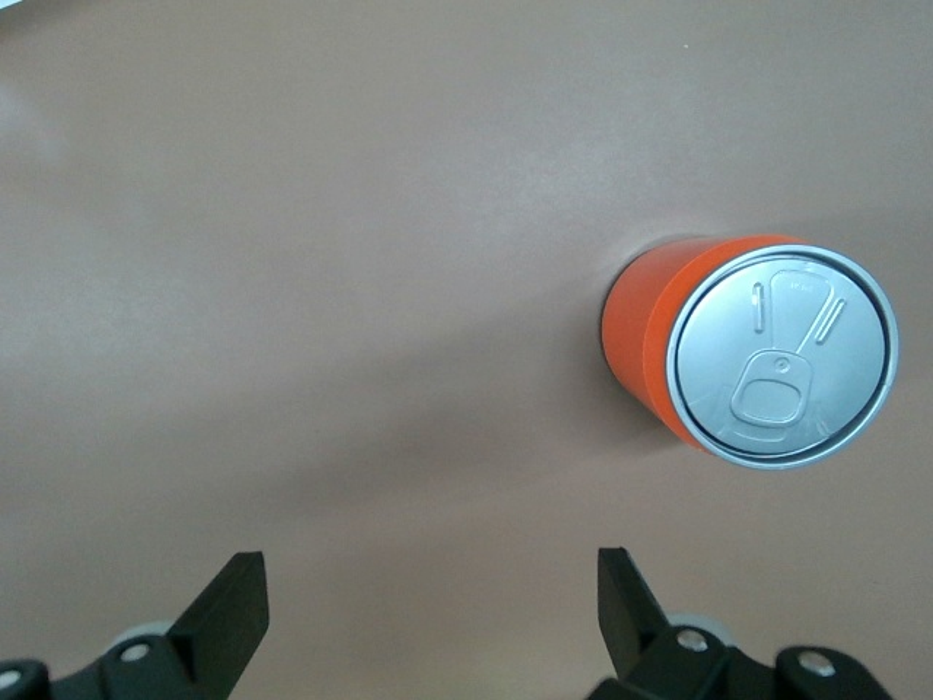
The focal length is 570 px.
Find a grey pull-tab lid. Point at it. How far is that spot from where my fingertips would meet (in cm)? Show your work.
Where the fingertips would meet: pixel (433, 557), depth ≈ 16.4 cm
Grey pull-tab lid: pixel (782, 350), depth ≈ 41.1 cm
Ahead = object depth - fingertip depth = 41.1 - 16.4 = 24.7 cm
Right of the fingertips ≈ 24.0 cm
Down from the fingertips ≈ -6.1 cm
Distance = sqrt(ahead^2 + right^2 + down^2) = sqrt(24.7^2 + 24.0^2 + (-6.1)^2) = 35.0 cm
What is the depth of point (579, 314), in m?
0.586
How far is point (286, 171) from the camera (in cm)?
57.0
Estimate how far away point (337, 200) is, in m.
0.574
